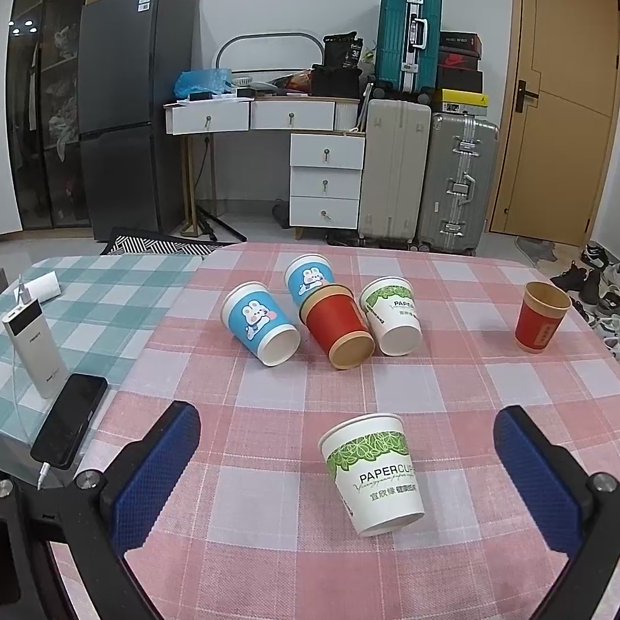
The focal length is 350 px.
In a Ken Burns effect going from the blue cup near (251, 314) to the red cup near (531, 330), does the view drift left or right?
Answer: right
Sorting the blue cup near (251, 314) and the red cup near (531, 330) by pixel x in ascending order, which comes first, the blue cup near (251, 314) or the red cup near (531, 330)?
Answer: the blue cup
